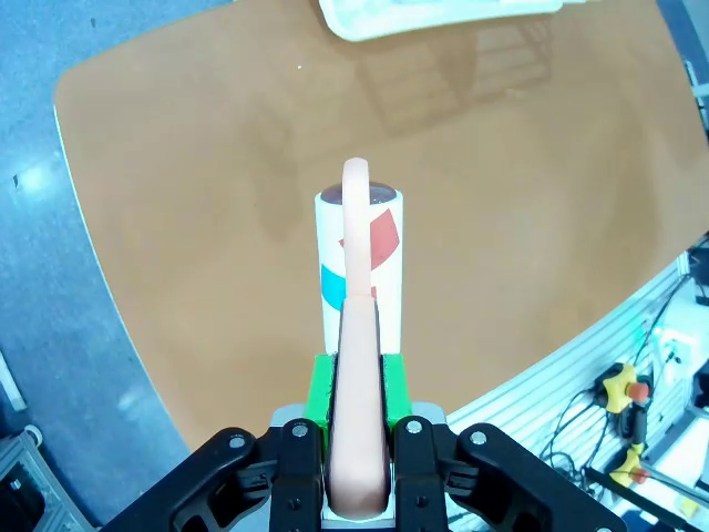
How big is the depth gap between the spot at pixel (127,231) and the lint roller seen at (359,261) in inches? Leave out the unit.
9.3
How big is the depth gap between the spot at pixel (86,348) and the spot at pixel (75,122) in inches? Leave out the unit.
28.2
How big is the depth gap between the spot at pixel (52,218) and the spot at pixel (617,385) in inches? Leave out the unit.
14.4
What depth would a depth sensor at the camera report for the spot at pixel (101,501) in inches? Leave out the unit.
43.6
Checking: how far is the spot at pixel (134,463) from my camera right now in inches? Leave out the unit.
44.8
